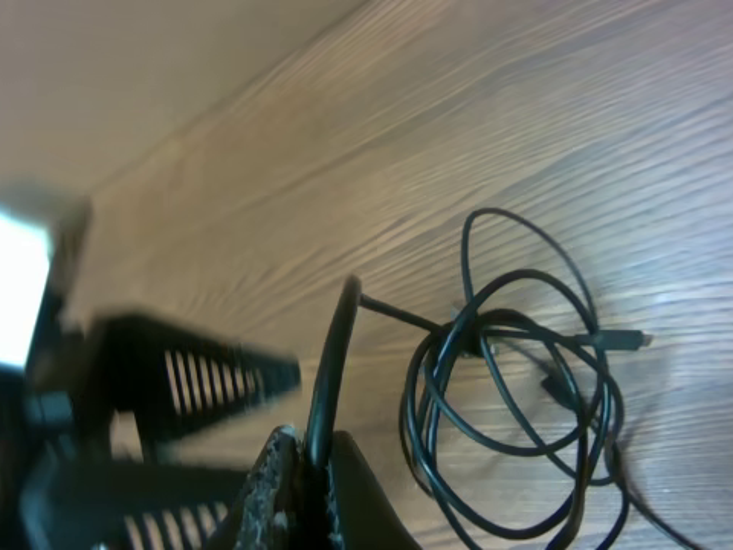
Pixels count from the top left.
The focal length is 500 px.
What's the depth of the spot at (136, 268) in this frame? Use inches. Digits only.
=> 29.2
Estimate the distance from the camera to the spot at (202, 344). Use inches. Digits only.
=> 7.8
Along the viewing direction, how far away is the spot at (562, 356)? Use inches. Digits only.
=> 16.0
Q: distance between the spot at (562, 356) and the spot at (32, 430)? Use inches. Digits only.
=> 14.5
